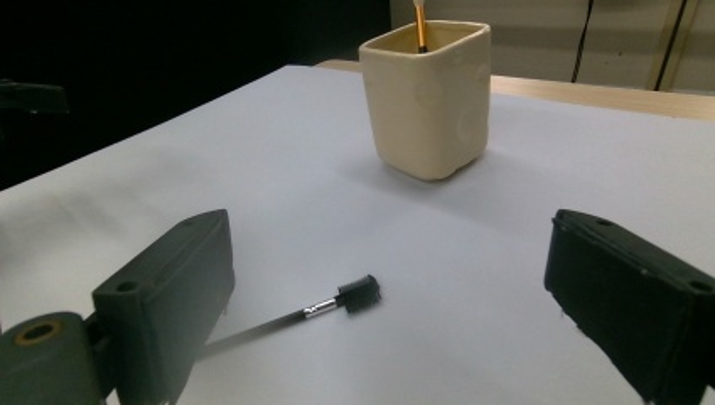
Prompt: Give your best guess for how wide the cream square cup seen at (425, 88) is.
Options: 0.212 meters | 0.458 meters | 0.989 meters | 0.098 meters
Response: 0.098 meters

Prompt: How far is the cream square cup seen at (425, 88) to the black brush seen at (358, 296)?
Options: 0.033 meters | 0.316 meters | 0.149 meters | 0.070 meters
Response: 0.149 meters

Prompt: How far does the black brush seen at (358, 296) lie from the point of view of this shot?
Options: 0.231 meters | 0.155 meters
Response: 0.231 meters

